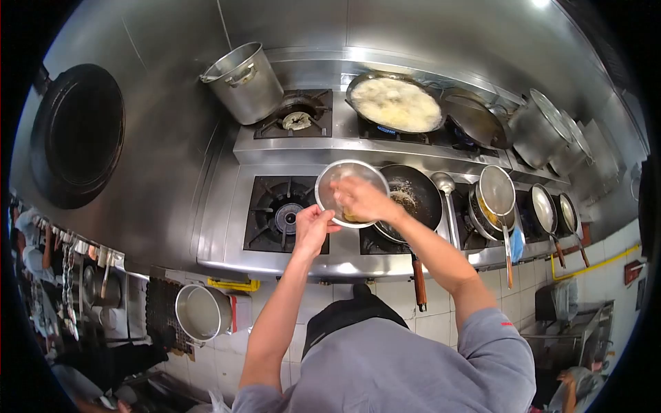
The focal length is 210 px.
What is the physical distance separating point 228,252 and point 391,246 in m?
0.571

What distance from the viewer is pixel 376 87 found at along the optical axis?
753 millimetres

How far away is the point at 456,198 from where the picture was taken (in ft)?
2.714

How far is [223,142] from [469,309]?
1012 mm

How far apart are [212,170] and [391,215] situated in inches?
28.82

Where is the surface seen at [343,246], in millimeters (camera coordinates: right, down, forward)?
(37, 132, 724)

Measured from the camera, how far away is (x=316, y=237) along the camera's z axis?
0.408 metres

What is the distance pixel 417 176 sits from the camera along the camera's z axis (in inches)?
29.74

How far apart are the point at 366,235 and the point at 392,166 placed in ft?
0.925

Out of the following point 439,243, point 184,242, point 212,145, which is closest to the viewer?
point 439,243

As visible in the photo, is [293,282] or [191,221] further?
[191,221]

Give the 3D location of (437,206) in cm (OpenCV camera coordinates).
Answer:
(38.9, -0.7, 72.5)

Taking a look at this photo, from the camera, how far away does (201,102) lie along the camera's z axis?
2.112 feet

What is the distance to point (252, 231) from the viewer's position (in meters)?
0.709

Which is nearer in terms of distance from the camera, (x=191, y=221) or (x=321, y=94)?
(x=191, y=221)

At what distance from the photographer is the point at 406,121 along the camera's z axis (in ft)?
2.174

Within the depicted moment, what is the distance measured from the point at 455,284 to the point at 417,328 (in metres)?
1.217

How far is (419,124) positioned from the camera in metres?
0.659

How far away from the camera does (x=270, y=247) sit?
2.219 feet

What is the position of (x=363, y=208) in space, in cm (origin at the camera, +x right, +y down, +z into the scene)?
(6.3, 0.0, 44.1)

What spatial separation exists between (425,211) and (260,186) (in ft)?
2.069

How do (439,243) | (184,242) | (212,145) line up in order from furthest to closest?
(212,145) > (184,242) > (439,243)
